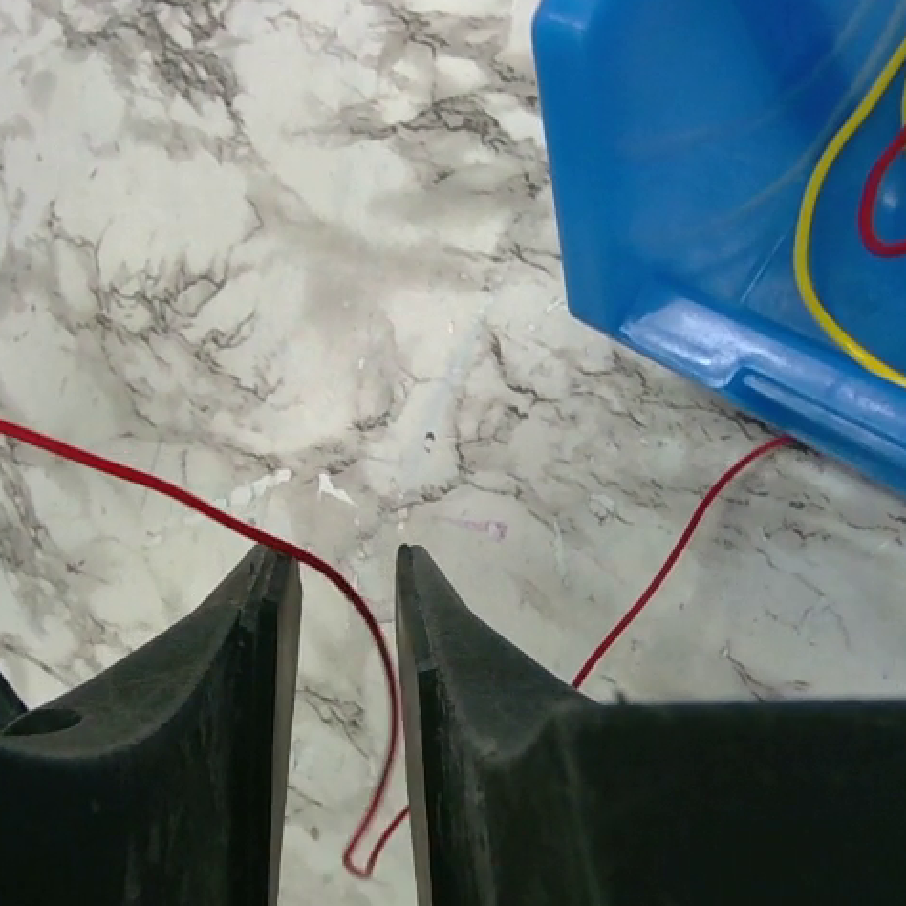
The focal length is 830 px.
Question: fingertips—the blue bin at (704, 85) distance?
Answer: 10.8 centimetres

